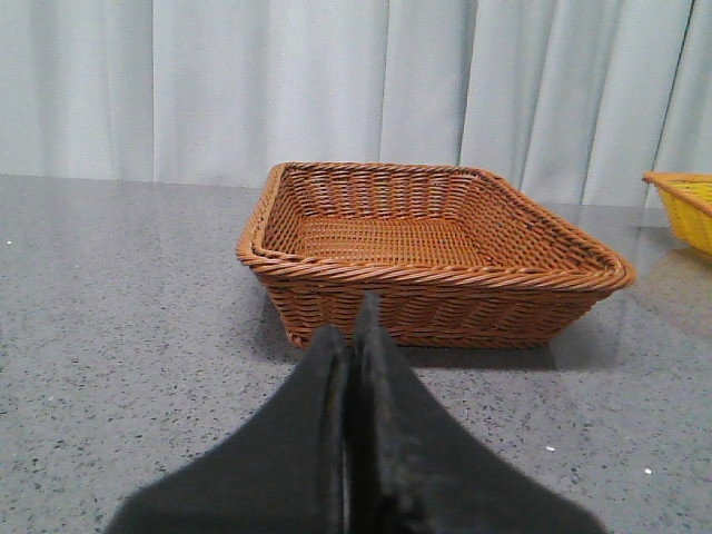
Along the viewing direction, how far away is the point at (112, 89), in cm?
about 73.2 cm

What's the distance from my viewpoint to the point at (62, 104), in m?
about 0.737 m

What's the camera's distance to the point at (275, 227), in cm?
about 42.8 cm

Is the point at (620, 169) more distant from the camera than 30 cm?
yes

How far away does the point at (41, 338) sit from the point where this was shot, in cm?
about 34.5 cm

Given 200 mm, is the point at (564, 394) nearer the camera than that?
no

